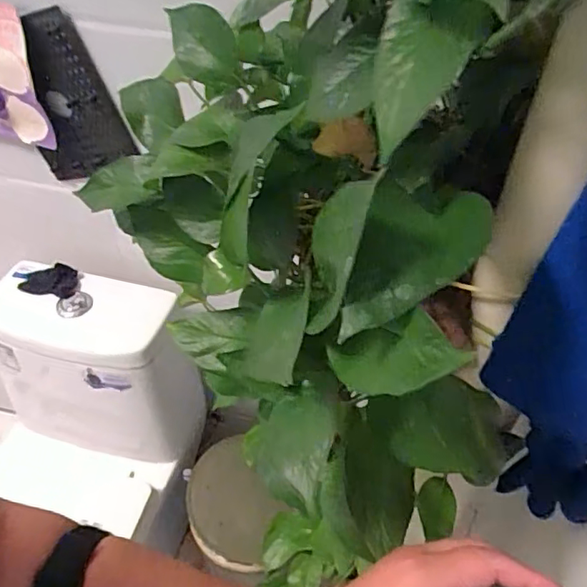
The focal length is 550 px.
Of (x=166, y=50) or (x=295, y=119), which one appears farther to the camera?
(x=166, y=50)

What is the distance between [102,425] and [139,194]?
0.84m

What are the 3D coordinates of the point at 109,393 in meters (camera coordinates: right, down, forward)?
(-0.381, 0.205, 1.164)

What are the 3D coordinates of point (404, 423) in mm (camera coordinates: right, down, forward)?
(72, 84, 365)

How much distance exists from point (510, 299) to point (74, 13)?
2.263 feet

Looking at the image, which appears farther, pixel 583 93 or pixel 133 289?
pixel 133 289

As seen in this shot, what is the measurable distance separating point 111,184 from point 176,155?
0.10 meters

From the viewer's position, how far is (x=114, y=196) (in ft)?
1.51

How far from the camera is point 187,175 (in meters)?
0.38

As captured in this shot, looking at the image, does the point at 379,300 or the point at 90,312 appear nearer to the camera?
the point at 379,300

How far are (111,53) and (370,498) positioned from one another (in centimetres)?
68.1

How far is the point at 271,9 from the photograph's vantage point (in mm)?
421

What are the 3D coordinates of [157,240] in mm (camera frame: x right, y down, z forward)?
(-113, -44, 457)

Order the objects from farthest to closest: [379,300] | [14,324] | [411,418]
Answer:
1. [14,324]
2. [411,418]
3. [379,300]

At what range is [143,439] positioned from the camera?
112.9 cm

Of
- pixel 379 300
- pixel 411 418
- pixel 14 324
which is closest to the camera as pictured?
pixel 379 300

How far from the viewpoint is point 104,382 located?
996 mm

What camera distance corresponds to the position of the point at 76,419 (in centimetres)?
118.9

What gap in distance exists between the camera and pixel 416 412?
1.186 ft

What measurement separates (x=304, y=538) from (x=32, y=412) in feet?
2.81

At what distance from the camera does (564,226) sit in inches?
11.96

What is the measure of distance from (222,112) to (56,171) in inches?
24.84

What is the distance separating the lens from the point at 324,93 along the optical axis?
0.888 ft
